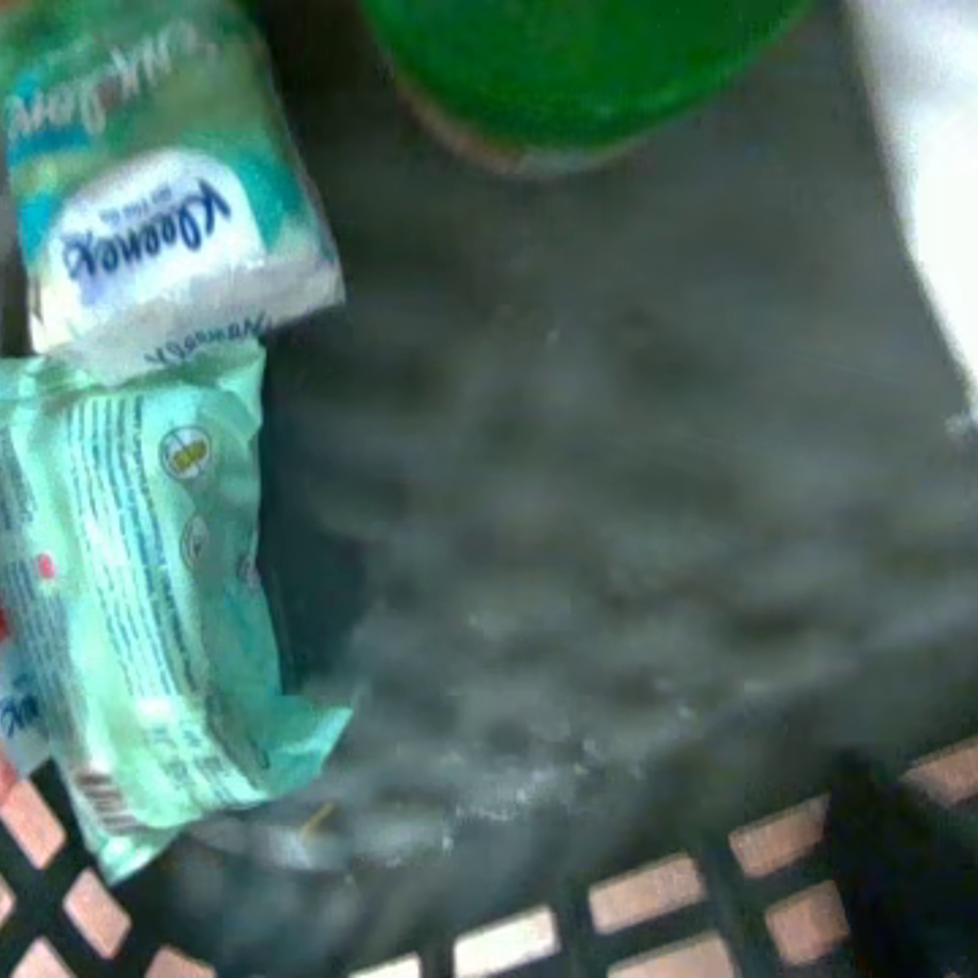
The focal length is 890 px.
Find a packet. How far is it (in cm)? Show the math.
Location: (175, 240)
Edge pixels: (18, 201), (294, 155)
Size in the image = √((294 − 18)² + (201 − 155)²) = 280 px
Physical size ≈ 4.9 cm
Distance = focal length × physical size / size in the image = 890 × 4.9 / 280 = 15.6 cm
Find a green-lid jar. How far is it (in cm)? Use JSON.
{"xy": [544, 80], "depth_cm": 10.8}
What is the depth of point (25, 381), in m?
0.189
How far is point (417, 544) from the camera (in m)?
0.211
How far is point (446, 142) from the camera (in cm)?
18.9
